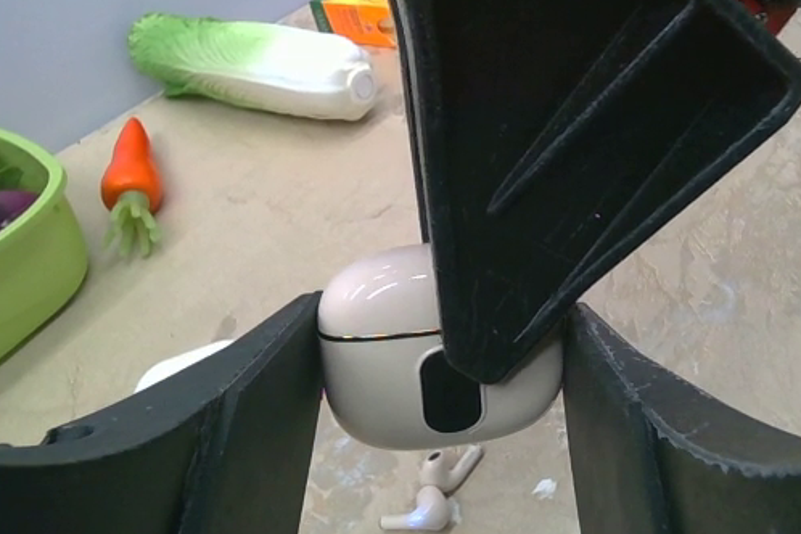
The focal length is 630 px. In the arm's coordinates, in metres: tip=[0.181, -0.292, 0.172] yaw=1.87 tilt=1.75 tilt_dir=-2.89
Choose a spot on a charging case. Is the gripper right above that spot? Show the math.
Charging case: at (394, 394)
Where the gripper would land: (443, 322)
Gap right in the image ≈ -0.008 m
Gap up in the image ≈ -0.023 m
Image right, in the arm's axes = (cos(yaw), sin(yaw)) = (cos(1.87), sin(1.87)) = (-0.295, 0.956)
Image up, in the arm's axes = (-sin(yaw), cos(yaw)) = (-0.956, -0.295)
Move = gap right × image right + gap up × image up = -0.008 × (-0.295, 0.956) + (-0.023) × (-0.956, -0.295) = (0.024, -0.001) m
New position = tip + move = (0.181, -0.292) + (0.024, -0.001) = (0.205, -0.293) m
Distance to move = √(0.024² + (-0.001)²) = 0.024 m
Lined up (within 0.02 m)? 0.024 ≥ 0.02, so no
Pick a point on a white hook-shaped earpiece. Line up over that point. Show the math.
White hook-shaped earpiece: at (433, 512)
Where the gripper would land: (443, 322)
Gap right in the image ≈ -0.041 m
Gap up in the image ≈ 0.033 m (measured in the arm's xy plane; from this camera angle, the point appears below the landing spot)
Image right, in the arm's axes = (cos(yaw), sin(yaw)) = (cos(1.87), sin(1.87)) = (-0.295, 0.956)
Image up, in the arm's axes = (-sin(yaw), cos(yaw)) = (-0.956, -0.295)
Move = gap right × image right + gap up × image up = -0.041 × (-0.295, 0.956) + 0.033 × (-0.956, -0.295) = (-0.019, -0.049) m
New position = tip + move = (0.181, -0.292) + (-0.019, -0.049) = (0.162, -0.341) m
Distance to move = √((-0.019)² + (-0.049)²) = 0.053 m
Lined up before moving (within 0.02 m)? 0.053 ≥ 0.02, so no
